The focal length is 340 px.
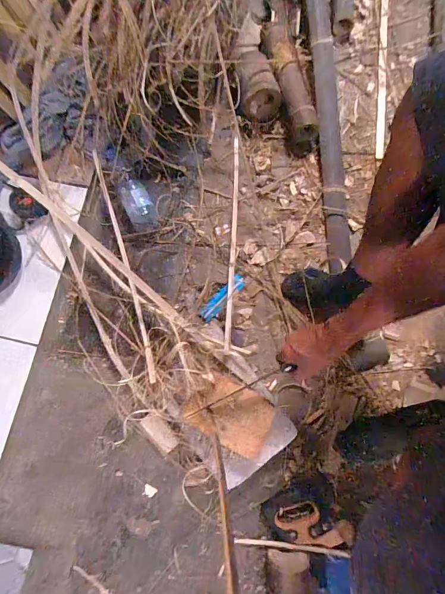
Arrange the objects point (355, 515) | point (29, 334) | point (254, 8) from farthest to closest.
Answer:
point (254, 8) > point (29, 334) > point (355, 515)

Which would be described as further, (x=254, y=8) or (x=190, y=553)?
(x=254, y=8)

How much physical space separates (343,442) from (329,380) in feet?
0.454

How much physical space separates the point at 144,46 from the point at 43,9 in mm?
273

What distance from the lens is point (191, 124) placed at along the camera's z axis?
86.0 cm

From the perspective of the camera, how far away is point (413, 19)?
3.231 ft

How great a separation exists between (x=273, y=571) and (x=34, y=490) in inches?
21.44

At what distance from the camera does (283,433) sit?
2.344ft

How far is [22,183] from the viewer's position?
68.3 cm

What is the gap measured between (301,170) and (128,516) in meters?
0.937

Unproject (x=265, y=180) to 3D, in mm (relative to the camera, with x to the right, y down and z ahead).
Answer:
(113, -309, 901)

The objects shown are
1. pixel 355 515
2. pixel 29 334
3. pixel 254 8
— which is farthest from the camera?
pixel 254 8

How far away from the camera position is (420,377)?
78.6cm

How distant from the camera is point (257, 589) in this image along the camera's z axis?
714 millimetres

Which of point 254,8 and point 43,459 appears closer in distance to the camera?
point 43,459

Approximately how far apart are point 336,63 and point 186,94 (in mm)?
453

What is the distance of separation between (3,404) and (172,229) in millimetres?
564

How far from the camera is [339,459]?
751 mm

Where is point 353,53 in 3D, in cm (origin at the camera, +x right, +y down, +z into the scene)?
(37.0, -69.0, 95.9)

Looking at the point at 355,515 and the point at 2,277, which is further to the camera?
the point at 2,277

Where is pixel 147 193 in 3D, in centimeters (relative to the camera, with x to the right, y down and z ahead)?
(-19.1, -26.2, 85.9)

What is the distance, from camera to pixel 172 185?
878mm

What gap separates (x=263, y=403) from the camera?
26.82 inches
